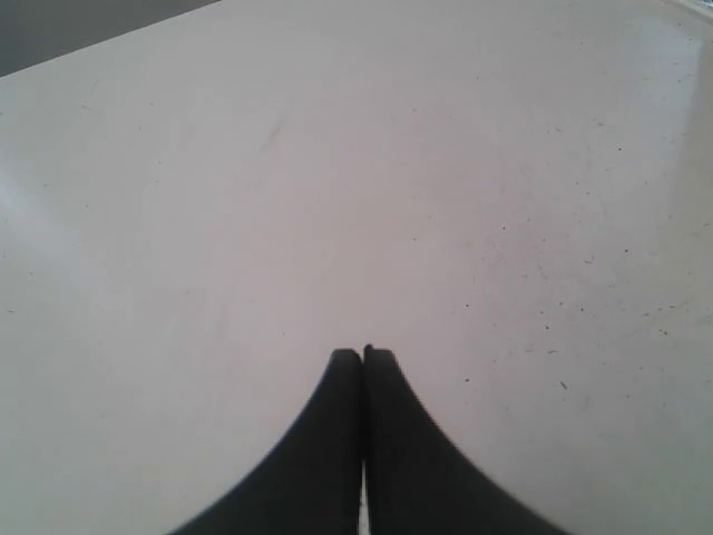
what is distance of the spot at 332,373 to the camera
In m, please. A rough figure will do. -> 0.10
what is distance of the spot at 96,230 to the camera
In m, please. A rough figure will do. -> 0.39
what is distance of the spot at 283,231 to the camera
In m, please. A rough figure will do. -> 0.35
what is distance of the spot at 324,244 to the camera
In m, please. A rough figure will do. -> 0.33
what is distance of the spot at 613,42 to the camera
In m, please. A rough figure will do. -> 0.41
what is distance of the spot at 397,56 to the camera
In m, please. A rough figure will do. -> 0.47
